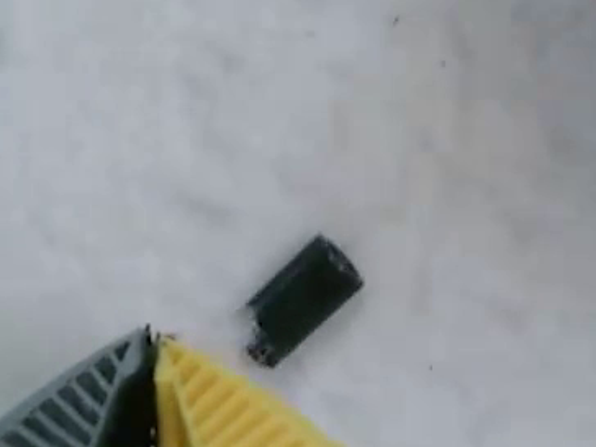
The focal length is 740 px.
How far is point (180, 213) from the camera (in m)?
0.210
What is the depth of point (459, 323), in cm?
18.9
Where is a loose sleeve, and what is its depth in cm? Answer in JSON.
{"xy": [303, 298], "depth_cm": 18.7}
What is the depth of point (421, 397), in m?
0.192
